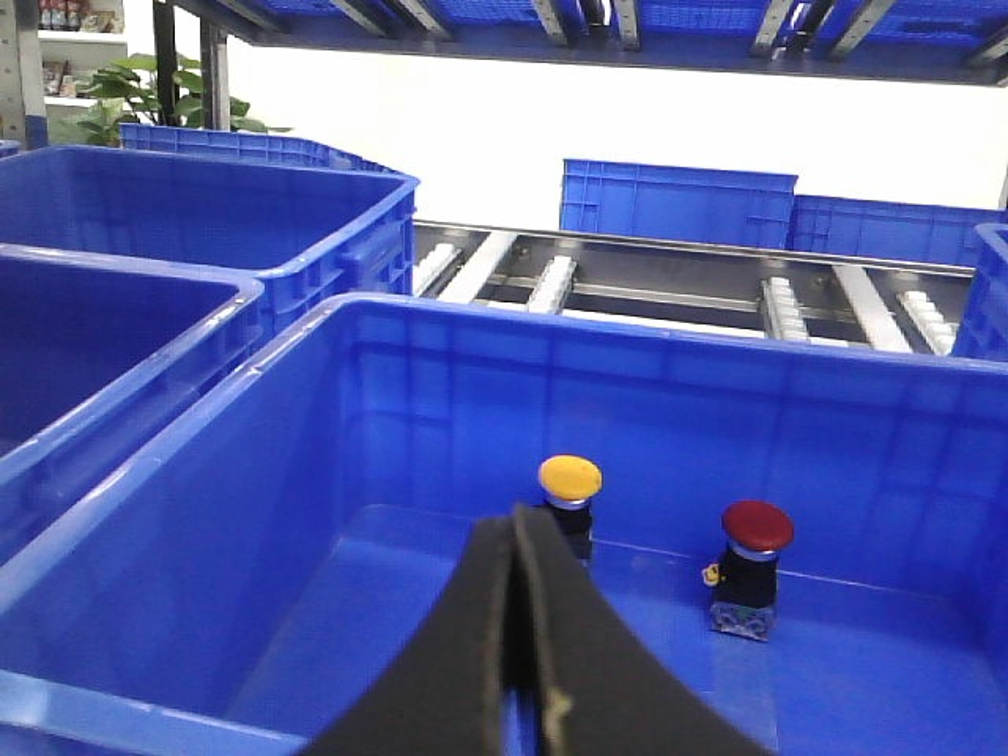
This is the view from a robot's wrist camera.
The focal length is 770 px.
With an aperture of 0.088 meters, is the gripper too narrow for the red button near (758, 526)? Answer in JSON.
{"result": false}
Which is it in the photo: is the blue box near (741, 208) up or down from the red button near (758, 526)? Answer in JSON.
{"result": "up"}
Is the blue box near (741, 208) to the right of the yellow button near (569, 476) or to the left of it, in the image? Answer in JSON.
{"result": "right"}
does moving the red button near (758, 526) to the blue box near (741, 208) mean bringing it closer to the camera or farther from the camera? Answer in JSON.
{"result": "farther"}
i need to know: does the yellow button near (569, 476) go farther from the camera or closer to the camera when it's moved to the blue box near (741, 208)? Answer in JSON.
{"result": "farther"}
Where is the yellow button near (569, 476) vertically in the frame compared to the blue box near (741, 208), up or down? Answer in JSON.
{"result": "down"}
